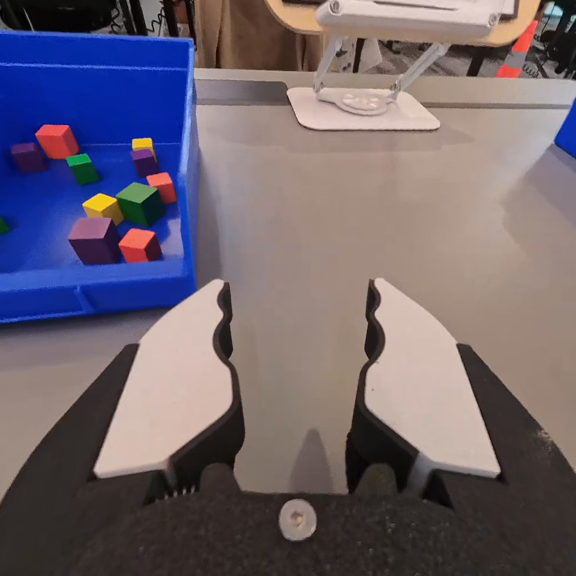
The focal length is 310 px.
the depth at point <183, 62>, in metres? The range from the camera to point <183, 62> is 0.354 m.
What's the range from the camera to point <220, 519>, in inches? The camera is separated from point <220, 519> by 1.9 in.
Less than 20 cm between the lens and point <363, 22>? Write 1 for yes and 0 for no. 0
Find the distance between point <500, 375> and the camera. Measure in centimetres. The estimated depth of point <500, 375> from the camera is 20.6 cm.
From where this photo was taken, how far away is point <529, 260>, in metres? The camera is separated from point <529, 260> by 0.286 m.
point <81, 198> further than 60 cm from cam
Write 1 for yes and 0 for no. 0
